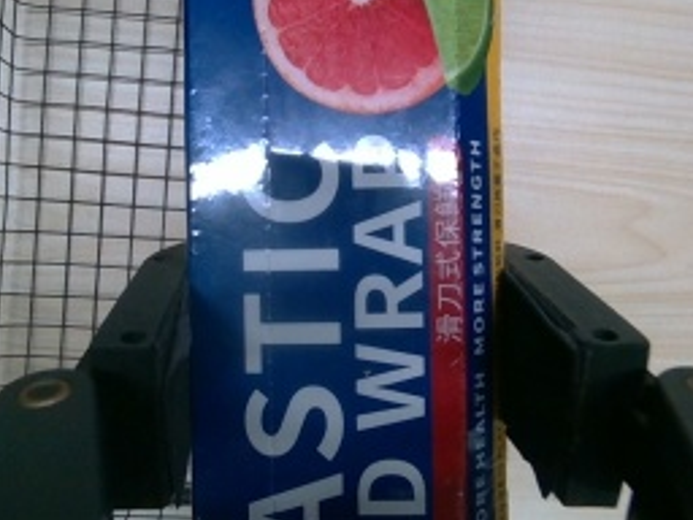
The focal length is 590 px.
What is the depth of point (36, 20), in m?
0.24
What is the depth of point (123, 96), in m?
0.24
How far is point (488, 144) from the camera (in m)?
0.09
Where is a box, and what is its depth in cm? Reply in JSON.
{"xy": [339, 31], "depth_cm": 8.4}
